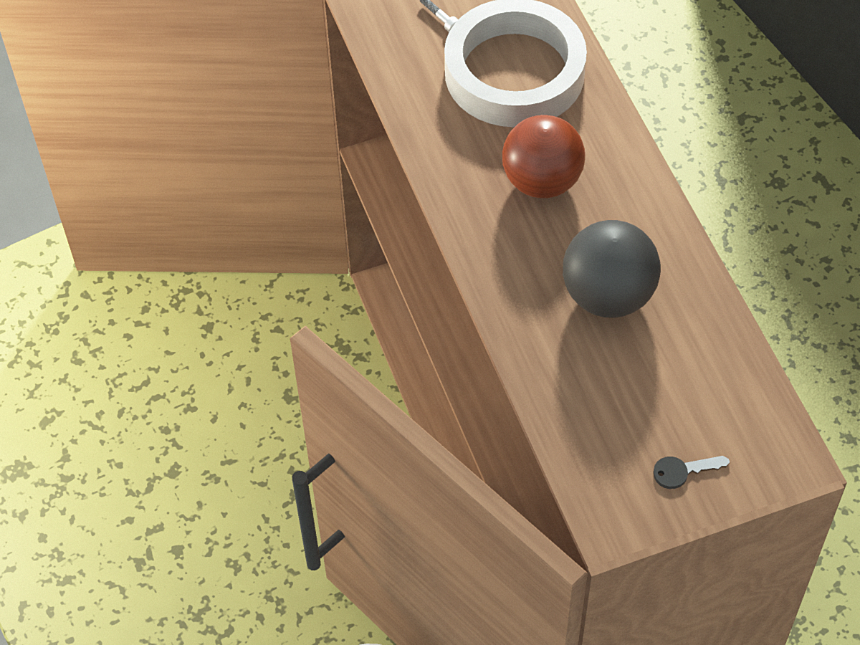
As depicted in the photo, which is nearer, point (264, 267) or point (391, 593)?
point (391, 593)

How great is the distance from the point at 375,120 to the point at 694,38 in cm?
47.0

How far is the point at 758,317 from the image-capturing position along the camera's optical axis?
5.344 feet

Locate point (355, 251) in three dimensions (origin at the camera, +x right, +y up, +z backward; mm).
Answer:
(-68, 65, -1628)

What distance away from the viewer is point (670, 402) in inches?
45.11

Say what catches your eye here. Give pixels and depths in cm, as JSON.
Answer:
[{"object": "key", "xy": [681, 469], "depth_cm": 111.5}]

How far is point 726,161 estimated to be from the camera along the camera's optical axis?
5.667ft

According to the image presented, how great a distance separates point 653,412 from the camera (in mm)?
1142

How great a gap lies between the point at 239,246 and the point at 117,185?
5.17 inches

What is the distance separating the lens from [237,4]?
135.9cm

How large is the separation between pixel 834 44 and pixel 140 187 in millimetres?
672

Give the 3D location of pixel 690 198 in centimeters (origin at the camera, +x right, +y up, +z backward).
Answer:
(24.9, 11.8, -170.3)

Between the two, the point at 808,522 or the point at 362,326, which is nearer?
the point at 808,522

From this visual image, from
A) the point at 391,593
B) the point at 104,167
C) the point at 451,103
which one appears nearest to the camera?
the point at 451,103

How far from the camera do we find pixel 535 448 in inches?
44.44

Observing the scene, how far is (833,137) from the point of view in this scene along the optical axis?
5.712 feet

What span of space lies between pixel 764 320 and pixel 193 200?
20.76 inches

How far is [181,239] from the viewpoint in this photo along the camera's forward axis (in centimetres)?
162.0
